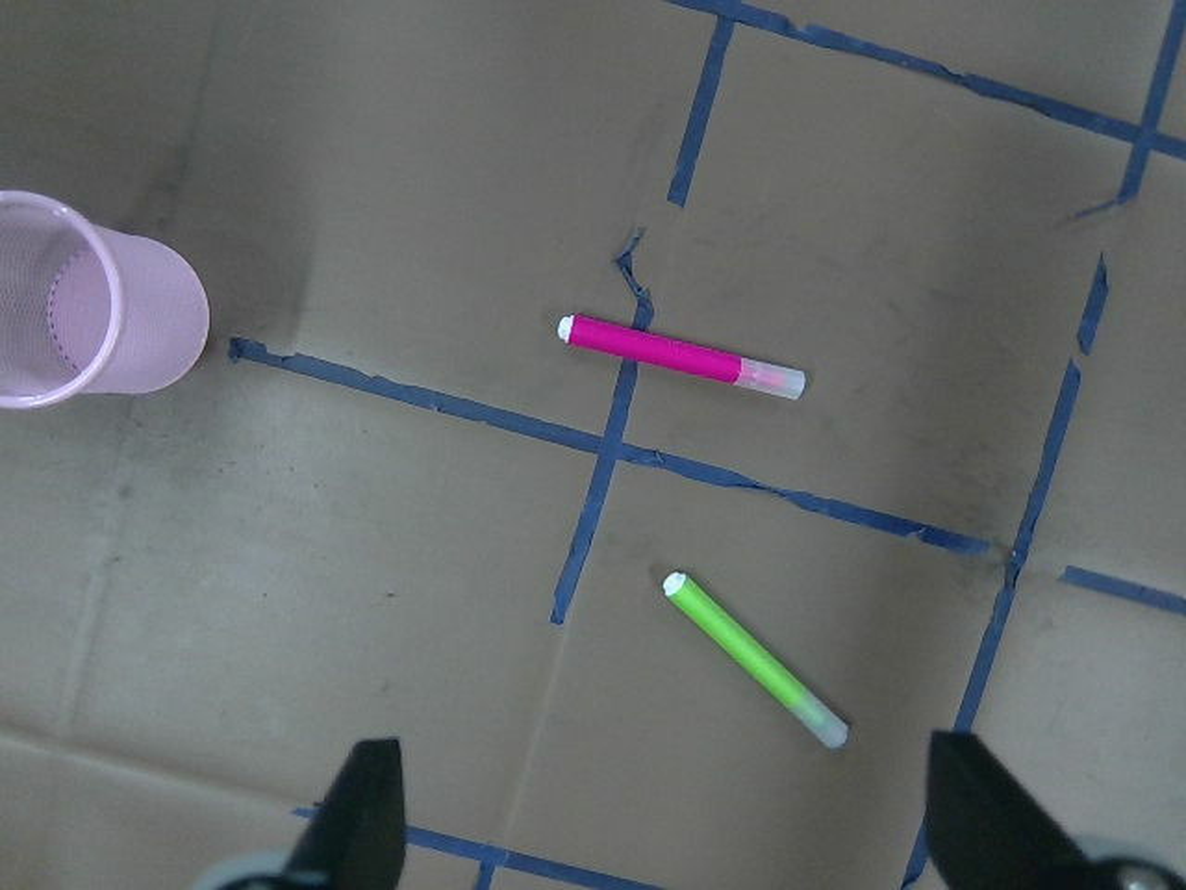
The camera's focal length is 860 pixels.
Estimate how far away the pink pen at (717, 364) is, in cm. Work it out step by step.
Actual size: about 13.6 cm
Edges: (558, 325), (805, 386)
Apparent size = sqrt((805 - 558)^2 + (386 - 325)^2) = 254 px
Distance = focal length * actual size / apparent size = 860 * 13.6 / 254 = 46.0 cm
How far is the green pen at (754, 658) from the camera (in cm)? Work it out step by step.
Actual size: about 13.6 cm
Edges: (667, 577), (843, 742)
Apparent size = sqrt((843 - 667)^2 + (742 - 577)^2) = 241 px
Distance = focal length * actual size / apparent size = 860 * 13.6 / 241 = 48.5 cm
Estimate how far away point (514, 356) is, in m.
0.462
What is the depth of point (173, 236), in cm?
44.8
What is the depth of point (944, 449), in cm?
47.5
